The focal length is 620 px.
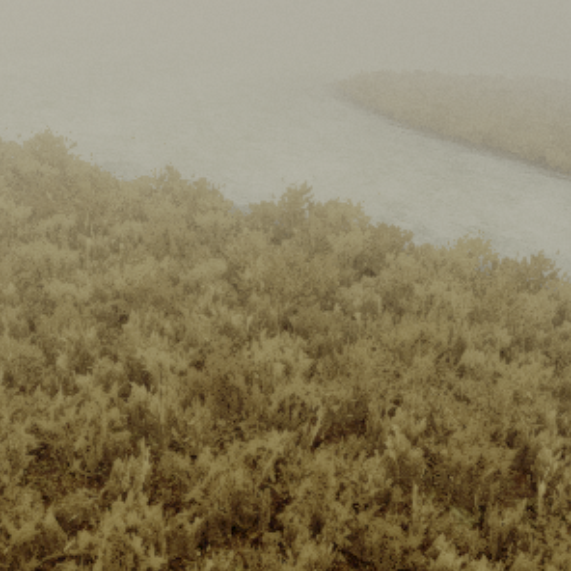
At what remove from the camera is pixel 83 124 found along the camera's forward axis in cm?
1530

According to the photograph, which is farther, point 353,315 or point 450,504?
point 353,315

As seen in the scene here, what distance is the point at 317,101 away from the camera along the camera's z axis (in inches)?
861

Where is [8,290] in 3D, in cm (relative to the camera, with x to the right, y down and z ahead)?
(-251, 5, 597)

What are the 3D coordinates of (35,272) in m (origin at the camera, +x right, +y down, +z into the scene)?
(-2.54, -0.13, 6.69)

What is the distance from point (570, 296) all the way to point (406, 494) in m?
3.87

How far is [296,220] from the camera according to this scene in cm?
874

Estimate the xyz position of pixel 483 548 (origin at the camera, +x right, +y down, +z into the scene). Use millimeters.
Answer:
(1320, 1741, 3942)

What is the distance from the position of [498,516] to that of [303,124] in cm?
1532

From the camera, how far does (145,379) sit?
5283 millimetres

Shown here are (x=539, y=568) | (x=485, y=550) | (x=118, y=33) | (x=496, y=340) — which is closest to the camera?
(x=539, y=568)

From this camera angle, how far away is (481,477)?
4.09 meters

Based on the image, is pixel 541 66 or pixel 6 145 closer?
pixel 6 145

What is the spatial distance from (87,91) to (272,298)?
612 inches

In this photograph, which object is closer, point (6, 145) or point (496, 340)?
point (496, 340)

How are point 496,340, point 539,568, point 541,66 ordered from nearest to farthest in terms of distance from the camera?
point 539,568, point 496,340, point 541,66

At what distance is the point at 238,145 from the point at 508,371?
10996 mm

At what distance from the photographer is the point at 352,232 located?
24.8 feet

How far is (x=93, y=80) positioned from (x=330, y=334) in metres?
18.4
